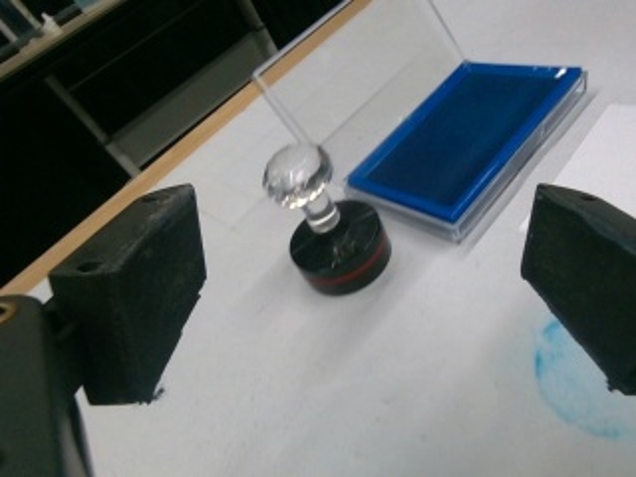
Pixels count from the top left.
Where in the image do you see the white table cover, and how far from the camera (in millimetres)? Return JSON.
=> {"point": [318, 398], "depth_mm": 197}
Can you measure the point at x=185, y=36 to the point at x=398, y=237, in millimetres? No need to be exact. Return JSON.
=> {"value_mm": 1750}
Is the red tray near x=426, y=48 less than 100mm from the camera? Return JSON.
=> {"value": null}
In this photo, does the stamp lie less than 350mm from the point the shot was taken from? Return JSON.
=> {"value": true}
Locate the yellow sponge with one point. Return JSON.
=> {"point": null}
